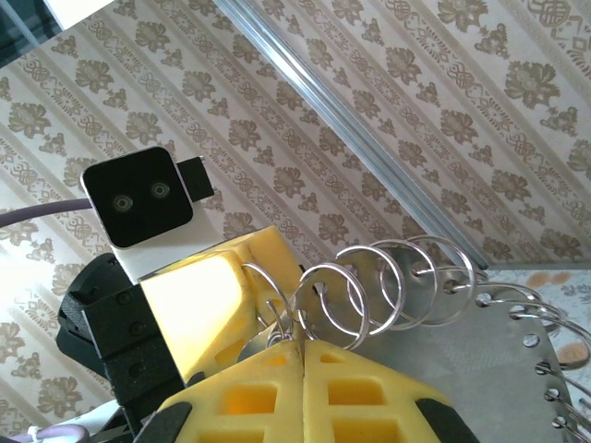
The point at (572, 300) — depth? [inches] Reply in plain English.

The depth is 20.9in.

Depth-wise, which is further back, the point at (48, 317) or the point at (138, 320)? Reply in plain English.

Farther: the point at (48, 317)

Camera-to-point at (483, 112) range? [inches] Reply in plain English.

The camera is 21.3in from the point at (483, 112).

